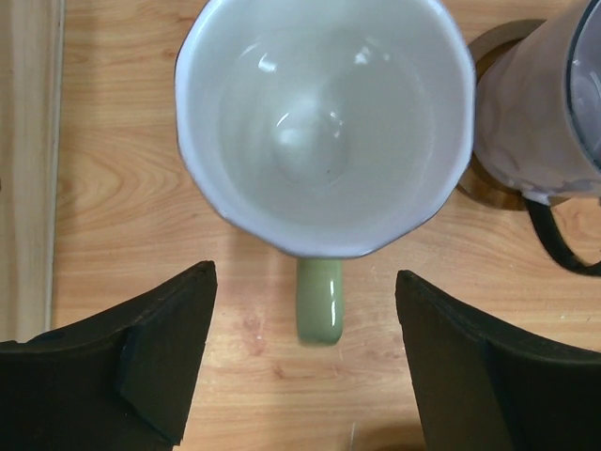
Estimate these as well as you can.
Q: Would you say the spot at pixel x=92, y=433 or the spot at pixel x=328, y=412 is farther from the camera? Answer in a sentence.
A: Of the spot at pixel x=92, y=433 and the spot at pixel x=328, y=412, the more distant from the viewpoint is the spot at pixel x=328, y=412.
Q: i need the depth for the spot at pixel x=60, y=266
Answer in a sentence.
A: The camera is separated from the spot at pixel x=60, y=266 by 22.1 cm.
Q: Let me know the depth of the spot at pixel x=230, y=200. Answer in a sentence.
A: Looking through the camera, the spot at pixel x=230, y=200 is about 10.3 cm away.
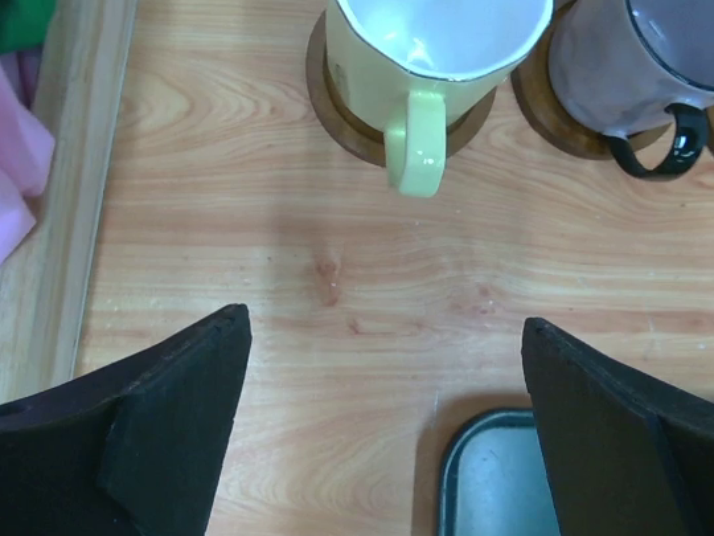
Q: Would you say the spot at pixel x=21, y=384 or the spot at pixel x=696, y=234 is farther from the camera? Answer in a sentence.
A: Of the spot at pixel x=21, y=384 and the spot at pixel x=696, y=234, the more distant from the viewpoint is the spot at pixel x=696, y=234.
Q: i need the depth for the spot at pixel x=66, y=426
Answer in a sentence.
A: The camera is separated from the spot at pixel x=66, y=426 by 6.9 cm.
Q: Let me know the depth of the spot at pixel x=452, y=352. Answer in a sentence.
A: Looking through the camera, the spot at pixel x=452, y=352 is about 29.6 cm away.
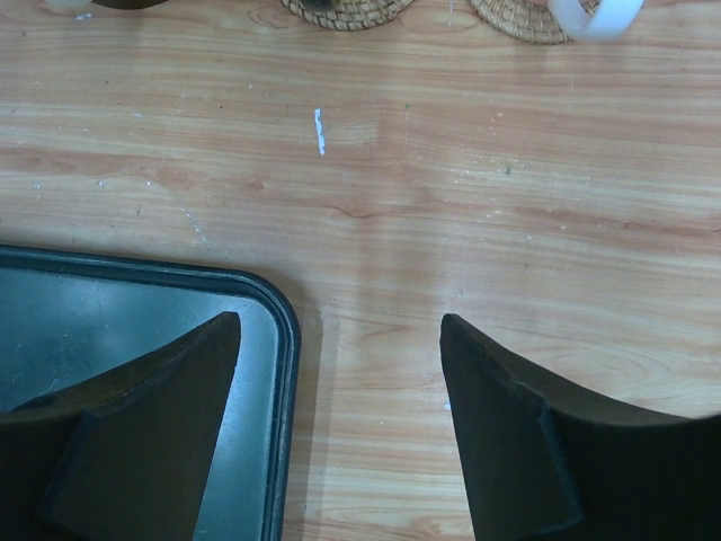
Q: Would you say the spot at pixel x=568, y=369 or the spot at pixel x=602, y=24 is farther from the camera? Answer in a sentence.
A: Of the spot at pixel x=568, y=369 and the spot at pixel x=602, y=24, the more distant from the viewpoint is the spot at pixel x=568, y=369.
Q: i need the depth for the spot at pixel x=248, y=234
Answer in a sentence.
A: The camera is separated from the spot at pixel x=248, y=234 by 25.1 cm.
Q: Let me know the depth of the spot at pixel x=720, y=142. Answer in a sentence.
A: Looking through the camera, the spot at pixel x=720, y=142 is about 23.5 cm away.
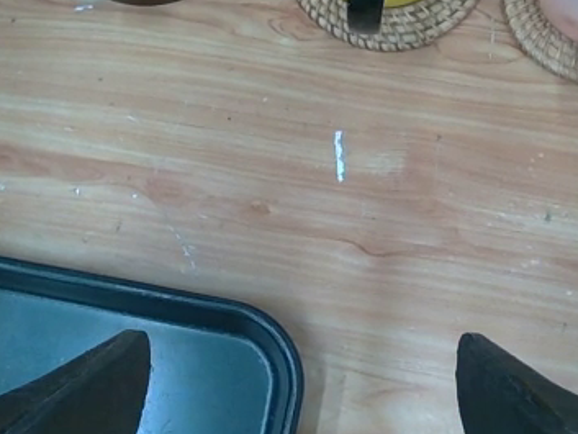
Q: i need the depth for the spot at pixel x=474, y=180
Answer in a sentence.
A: The camera is separated from the spot at pixel x=474, y=180 by 31.4 cm.
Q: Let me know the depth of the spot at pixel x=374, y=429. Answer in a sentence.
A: Looking through the camera, the spot at pixel x=374, y=429 is about 29.4 cm away.
